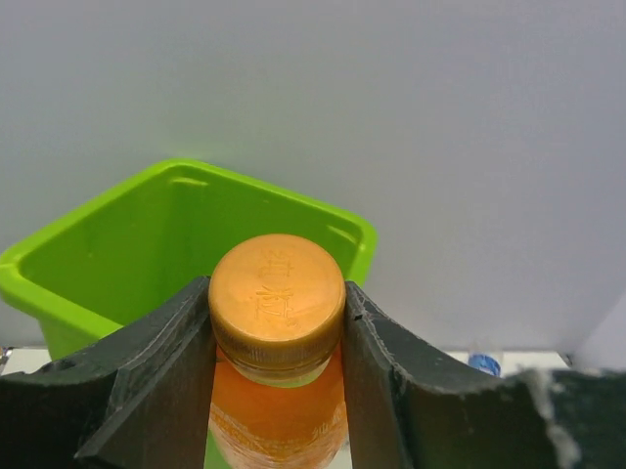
Query: I'd like the distance from the camera to the bin located at (134, 245).
[A] 27.4 cm [B] 51.5 cm [C] 7.7 cm [D] 14.5 cm
Result: B
Query: I'd like the distance from the camera to point (203, 343).
[A] 11.4 cm [B] 16.4 cm
Result: A
Query: I'd like the distance from the camera to point (532, 349).
[A] 53.4 cm [B] 95.4 cm
Result: B
Query: I'd like the distance from the camera to point (218, 422).
[A] 29.9 cm [B] 13.8 cm [C] 20.3 cm
Result: B
Query: I'd like the distance from the camera to point (160, 319).
[A] 10.0 cm [B] 21.4 cm [C] 45.8 cm
Result: A
Query: I'd like the distance from the camera to point (611, 157).
[A] 67.8 cm [B] 31.5 cm [C] 14.6 cm
Result: A
Query: Nearer to camera: point (72, 232), or point (438, 40)?
[A] point (72, 232) [B] point (438, 40)
Result: A
